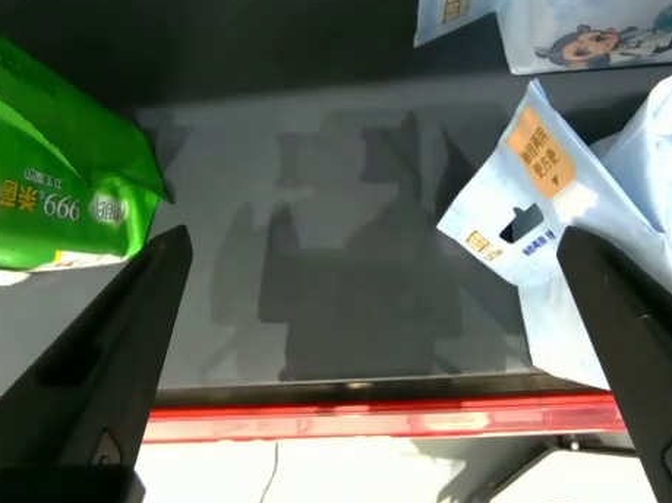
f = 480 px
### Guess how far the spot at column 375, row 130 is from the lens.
Around 21.8 cm

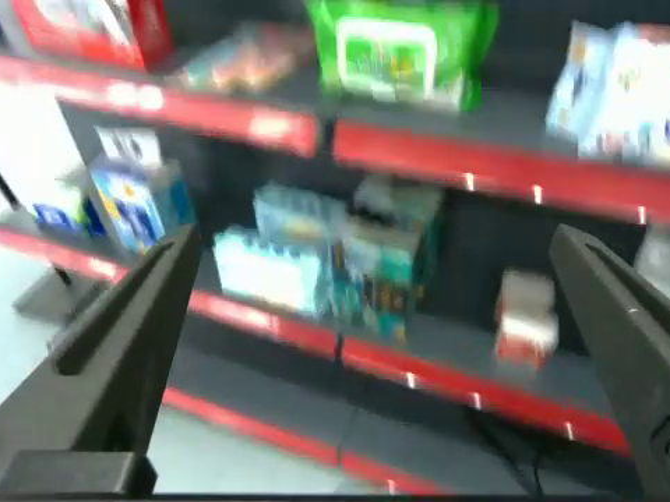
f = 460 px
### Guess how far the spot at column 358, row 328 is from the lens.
Around 77.5 cm

